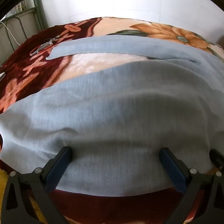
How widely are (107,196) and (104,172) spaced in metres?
0.03

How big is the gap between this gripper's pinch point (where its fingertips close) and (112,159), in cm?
3.4

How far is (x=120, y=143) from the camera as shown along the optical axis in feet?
0.34

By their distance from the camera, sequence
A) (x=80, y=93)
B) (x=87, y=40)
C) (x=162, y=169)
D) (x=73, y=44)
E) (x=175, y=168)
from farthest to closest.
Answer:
(x=87, y=40), (x=73, y=44), (x=80, y=93), (x=162, y=169), (x=175, y=168)

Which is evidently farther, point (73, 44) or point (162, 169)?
point (73, 44)

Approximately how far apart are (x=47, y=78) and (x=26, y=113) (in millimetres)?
81

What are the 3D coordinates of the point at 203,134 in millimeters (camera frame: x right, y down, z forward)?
(120, 28, 97)

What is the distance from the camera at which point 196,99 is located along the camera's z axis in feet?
0.38

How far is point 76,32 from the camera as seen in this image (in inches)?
14.78

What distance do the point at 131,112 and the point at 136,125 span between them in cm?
1.5

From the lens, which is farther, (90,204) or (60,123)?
(60,123)

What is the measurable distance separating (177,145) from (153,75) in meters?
0.10

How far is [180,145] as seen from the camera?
9.7 centimetres

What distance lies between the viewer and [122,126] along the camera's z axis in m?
0.11

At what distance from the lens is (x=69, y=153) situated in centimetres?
9.5

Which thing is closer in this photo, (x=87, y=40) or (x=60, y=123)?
(x=60, y=123)

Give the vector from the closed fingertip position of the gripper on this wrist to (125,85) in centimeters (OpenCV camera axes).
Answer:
(1.3, -7.6, 0.6)

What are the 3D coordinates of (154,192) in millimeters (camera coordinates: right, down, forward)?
(42, 80, 77)

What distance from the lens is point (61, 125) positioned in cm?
11.6

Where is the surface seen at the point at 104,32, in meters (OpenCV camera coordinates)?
(-0.031, -0.319, 0.336)

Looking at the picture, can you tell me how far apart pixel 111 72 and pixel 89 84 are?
3.6 centimetres

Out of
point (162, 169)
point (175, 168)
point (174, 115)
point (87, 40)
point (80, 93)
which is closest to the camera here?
point (175, 168)

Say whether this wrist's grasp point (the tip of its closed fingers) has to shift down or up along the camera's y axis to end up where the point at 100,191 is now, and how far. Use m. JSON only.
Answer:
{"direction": "down", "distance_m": 0.035}

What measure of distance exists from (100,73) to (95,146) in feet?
0.32

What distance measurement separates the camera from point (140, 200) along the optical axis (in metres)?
0.07

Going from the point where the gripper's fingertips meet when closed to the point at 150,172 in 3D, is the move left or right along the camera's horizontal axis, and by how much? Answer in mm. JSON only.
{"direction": "right", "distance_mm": 33}

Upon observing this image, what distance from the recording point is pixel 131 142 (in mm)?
103
